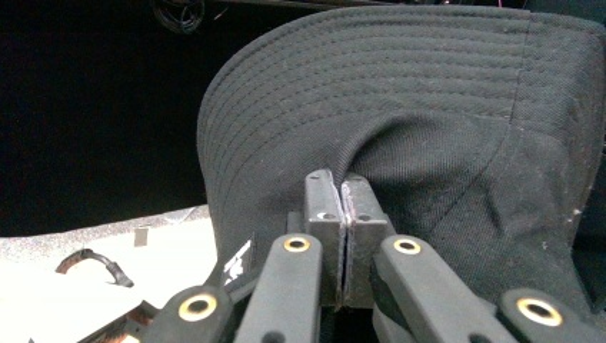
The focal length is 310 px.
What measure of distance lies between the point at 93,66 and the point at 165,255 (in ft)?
2.314

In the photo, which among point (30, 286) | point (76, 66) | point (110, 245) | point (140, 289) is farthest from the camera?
point (76, 66)

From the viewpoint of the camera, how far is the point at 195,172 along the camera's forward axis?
1.223 m

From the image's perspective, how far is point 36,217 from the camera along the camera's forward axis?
1059 millimetres

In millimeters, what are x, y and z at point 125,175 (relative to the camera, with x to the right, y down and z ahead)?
(-638, 14, 1112)

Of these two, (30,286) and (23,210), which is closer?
(30,286)

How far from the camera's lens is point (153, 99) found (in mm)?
1015

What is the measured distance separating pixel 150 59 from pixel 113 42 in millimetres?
103

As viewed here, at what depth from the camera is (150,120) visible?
3.435ft

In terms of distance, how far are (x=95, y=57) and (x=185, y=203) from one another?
2.030 ft

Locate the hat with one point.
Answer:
(429, 107)

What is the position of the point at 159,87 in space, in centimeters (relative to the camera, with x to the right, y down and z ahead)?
(-46.3, -27.0, 100.2)

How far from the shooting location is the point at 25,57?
0.826 meters

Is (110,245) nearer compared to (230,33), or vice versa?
(110,245)

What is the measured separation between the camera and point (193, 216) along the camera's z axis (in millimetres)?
1279

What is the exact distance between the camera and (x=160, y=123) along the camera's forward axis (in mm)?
1067

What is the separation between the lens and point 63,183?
1.035m

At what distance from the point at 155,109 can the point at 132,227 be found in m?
0.476
